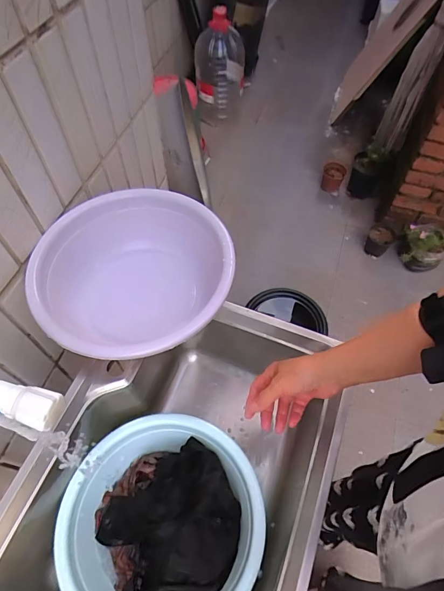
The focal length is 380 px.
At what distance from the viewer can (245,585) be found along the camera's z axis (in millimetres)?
577

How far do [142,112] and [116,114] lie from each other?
4.97 inches

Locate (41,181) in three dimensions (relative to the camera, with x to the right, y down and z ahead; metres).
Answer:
(-0.291, -0.184, 0.607)

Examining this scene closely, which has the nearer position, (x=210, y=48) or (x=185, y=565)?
(x=185, y=565)

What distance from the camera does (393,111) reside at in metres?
1.719

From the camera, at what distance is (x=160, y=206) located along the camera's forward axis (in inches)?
27.47

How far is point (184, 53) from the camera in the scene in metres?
2.069

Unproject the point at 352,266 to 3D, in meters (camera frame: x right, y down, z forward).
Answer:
(0.606, -0.136, 1.740)

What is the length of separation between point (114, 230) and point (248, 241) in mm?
1092

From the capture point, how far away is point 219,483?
636 millimetres

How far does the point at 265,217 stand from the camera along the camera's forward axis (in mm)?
1789

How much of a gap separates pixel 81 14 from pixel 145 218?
1.078 feet

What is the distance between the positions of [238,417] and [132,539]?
0.954 ft

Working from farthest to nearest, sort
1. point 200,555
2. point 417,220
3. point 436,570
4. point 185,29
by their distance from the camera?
point 185,29, point 417,220, point 200,555, point 436,570

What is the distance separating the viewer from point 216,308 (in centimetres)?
55.6

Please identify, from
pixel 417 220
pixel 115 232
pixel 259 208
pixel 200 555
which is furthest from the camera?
pixel 259 208

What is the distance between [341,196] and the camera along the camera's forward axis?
1970 millimetres

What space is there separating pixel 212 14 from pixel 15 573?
239.8cm

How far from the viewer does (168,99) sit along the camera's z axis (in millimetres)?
1257

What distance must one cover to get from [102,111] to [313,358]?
0.608 metres

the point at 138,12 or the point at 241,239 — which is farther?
the point at 241,239

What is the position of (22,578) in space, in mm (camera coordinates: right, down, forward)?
(-314, 446, 591)

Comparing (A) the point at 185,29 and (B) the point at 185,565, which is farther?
(A) the point at 185,29
